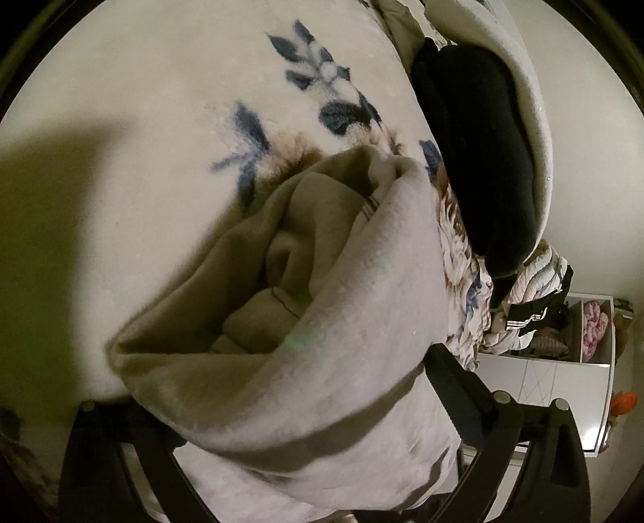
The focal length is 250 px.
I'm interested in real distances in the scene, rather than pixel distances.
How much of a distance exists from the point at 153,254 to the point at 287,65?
100 millimetres

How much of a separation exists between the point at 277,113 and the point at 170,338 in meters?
0.093

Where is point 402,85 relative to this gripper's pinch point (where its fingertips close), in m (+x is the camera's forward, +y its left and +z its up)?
(0.032, -0.070, 0.202)

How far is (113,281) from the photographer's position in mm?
49

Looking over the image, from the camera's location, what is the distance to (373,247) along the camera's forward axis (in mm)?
67

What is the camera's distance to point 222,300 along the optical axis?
75mm

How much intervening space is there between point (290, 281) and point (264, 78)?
3.38 inches

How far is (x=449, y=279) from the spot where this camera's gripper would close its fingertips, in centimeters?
16.9

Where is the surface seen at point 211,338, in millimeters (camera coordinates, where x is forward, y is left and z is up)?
(73, 36, -21)

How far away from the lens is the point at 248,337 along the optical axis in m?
0.073

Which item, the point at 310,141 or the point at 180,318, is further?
the point at 310,141

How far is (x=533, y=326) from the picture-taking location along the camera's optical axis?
123.9 cm

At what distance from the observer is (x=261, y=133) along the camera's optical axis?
81 millimetres

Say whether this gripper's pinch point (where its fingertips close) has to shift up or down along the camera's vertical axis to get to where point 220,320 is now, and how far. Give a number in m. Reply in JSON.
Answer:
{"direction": "up", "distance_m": 0.020}

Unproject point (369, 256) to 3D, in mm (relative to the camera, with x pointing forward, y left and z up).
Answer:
(66, -12, 5)

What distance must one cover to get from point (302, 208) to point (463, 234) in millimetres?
254

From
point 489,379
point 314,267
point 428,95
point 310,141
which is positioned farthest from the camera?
point 489,379

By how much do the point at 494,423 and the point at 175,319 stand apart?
10.3 cm

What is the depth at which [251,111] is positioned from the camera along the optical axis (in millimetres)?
76

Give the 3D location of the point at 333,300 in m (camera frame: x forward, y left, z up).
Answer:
(0.063, -0.003, -0.007)

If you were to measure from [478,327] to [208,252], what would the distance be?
46.1 centimetres

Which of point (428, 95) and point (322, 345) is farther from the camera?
point (428, 95)

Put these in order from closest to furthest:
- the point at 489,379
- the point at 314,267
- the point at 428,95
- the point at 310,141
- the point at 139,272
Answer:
the point at 139,272
the point at 314,267
the point at 310,141
the point at 428,95
the point at 489,379

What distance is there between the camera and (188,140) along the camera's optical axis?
62 mm

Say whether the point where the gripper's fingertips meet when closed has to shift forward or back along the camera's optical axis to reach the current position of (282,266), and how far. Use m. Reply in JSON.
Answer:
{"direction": "back", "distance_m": 0.048}

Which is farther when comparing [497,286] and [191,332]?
[497,286]

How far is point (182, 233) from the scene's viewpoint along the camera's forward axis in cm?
6.5
